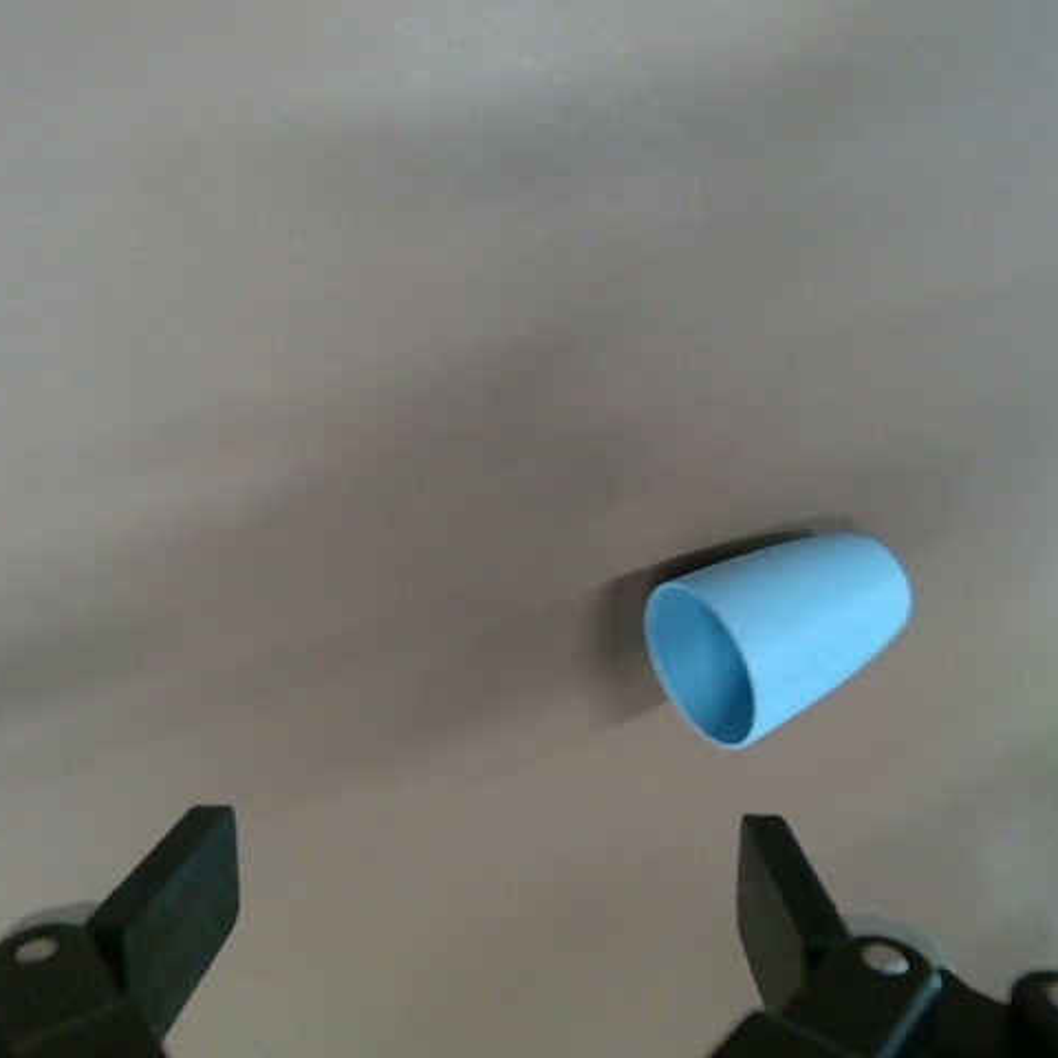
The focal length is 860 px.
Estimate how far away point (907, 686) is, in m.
0.508
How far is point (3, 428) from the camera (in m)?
0.269
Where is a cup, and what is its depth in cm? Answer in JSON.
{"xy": [759, 633], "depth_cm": 34.9}
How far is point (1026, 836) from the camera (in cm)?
62.8
